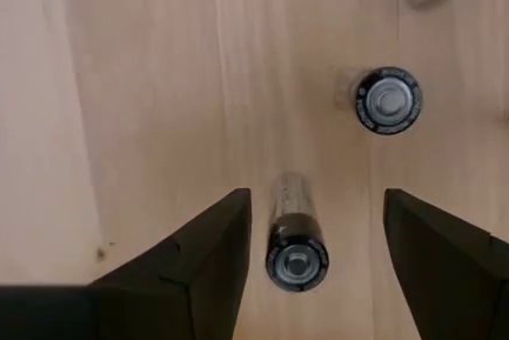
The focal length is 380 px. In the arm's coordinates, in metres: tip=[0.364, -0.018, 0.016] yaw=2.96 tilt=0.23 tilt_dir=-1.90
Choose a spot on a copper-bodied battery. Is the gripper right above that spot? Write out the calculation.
Copper-bodied battery: at (297, 253)
Going straight down, the gripper lands at: (318, 181)
Error right in the image ~ -0.009 m
Error up in the image ~ -0.004 m
Image right, in the arm's axes = (cos(yaw), sin(yaw)) = (cos(2.96), sin(2.96)) = (-0.984, 0.181)
Image up, in the arm's axes = (-sin(yaw), cos(yaw)) = (-0.181, -0.984)
Move = error right * image right + error up * image up = -0.009 * (-0.984, 0.181) + (-0.004) * (-0.181, -0.984) = (0.010, 0.002) m
Goal = tip + move = (0.364, -0.018) + (0.010, 0.002) = (0.374, -0.016) m
Distance to move = sqrt(0.010**2 + 0.002**2) = 0.010 m
Lined up (within 0.02 m)? 0.010 < 0.02, so yes
